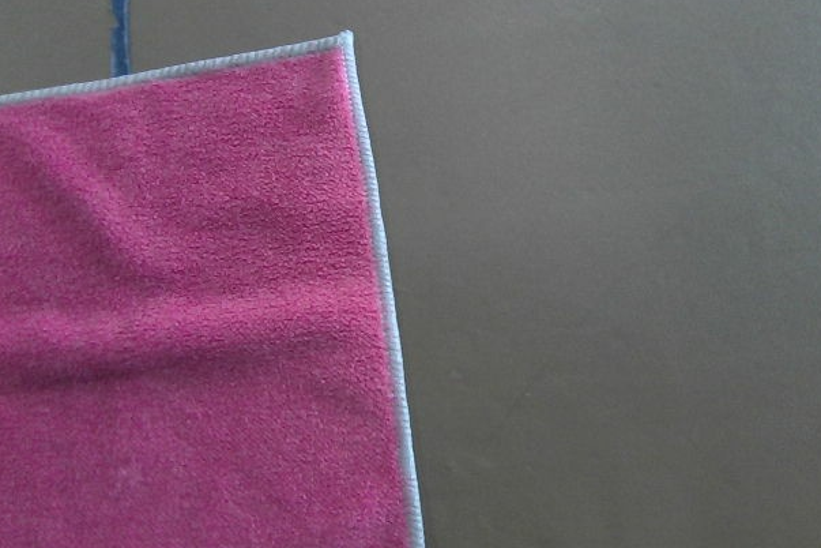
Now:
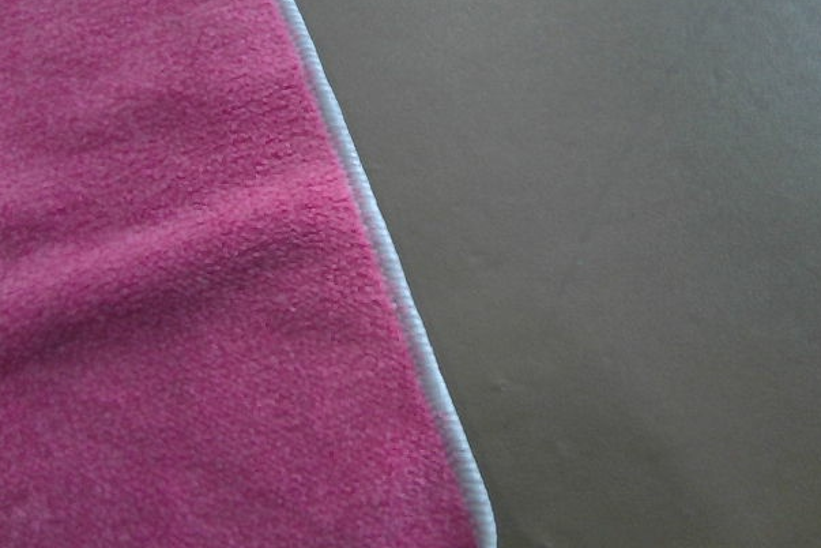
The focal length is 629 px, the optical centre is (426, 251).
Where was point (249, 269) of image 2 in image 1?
[299, 346]
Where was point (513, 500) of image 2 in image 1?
[441, 546]
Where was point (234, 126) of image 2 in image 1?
[309, 237]
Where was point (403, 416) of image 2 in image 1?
[381, 473]
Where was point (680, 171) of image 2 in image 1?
[617, 345]
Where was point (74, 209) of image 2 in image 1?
[189, 272]
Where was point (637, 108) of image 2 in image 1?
[599, 289]
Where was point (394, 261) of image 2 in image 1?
[398, 363]
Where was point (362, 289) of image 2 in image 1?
[372, 379]
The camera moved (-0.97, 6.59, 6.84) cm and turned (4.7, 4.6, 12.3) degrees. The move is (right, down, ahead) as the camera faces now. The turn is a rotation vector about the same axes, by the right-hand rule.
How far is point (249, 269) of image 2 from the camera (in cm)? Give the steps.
Same point in image 1: (299, 346)
Lens distortion: small
Without the rotation = (299, 346) rotated by (-4.7, -4.6, -12.3) degrees = (273, 433)
Disparity in y = 433 - 269 = 164 px
Pixels from centre = 433 - 251 = 182 px
Depth = (focal length * move down - pixels from centre * move ahead) / disparity = (629 * 6.59 - 182 * 6.84) / 164 = (4145.11 - 1244.88) / 164 = 2900.23 / 164 = 17.7 cm
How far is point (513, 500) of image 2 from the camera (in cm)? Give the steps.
Same point in image 1: (441, 546)
Lens distortion: small
Without the rotation = (441, 546) rotated by (-4.7, -4.6, -12.3) degrees = (461, 605)
Disparity in y = 605 - 500 = 105 px
Pixels from centre = 605 - 251 = 354 px
Depth = (focal length * move down - pixels from centre * move ahead) / disparity = (629 * 6.59 - 354 * 6.84) / 105 = (4145.11 - 2421.36) / 105 = 1723.75 / 105 = 16.4 cm
